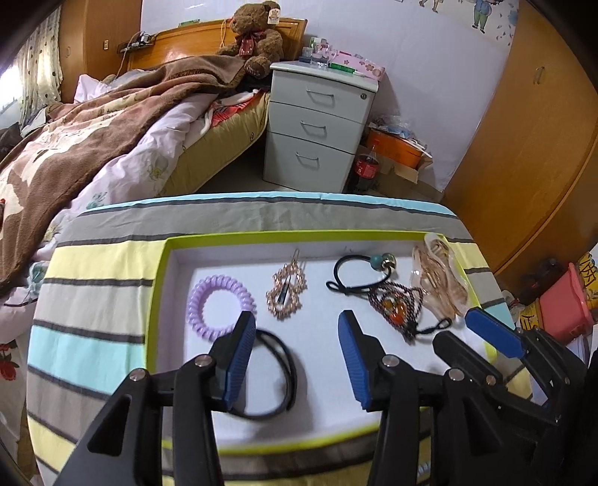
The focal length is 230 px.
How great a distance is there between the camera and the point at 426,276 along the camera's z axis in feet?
0.630

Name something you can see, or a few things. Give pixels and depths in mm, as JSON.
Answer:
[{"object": "tray", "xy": [165, 262], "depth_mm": 156}]

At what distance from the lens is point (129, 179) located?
350 millimetres

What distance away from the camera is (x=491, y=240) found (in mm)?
625

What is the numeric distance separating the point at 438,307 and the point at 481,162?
3.562 ft

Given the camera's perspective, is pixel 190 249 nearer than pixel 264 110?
Yes

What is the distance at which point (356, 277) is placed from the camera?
20.6 centimetres

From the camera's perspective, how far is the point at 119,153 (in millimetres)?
373

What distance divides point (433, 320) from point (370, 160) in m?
0.925

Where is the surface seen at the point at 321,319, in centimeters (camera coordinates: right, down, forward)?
(2.1, 4.9, 17.7)

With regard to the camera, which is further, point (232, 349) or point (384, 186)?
point (384, 186)

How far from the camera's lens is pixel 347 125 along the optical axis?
75.3 centimetres

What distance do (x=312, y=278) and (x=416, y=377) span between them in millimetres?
138

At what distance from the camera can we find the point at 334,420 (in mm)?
130

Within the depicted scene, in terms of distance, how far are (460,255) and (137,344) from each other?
1.218ft

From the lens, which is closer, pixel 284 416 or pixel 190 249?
pixel 284 416

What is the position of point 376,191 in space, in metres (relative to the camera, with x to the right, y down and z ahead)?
(0.430, -0.351, 1.141)

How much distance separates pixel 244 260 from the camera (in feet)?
0.640
